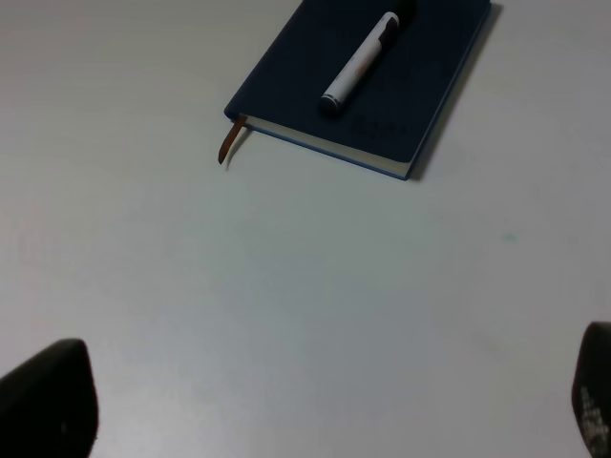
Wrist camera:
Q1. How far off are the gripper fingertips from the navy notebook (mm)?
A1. I estimate 319 mm.

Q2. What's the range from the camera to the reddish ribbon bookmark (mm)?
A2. It's 440 mm away.

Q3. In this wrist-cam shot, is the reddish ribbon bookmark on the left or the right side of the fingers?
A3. My answer: left.

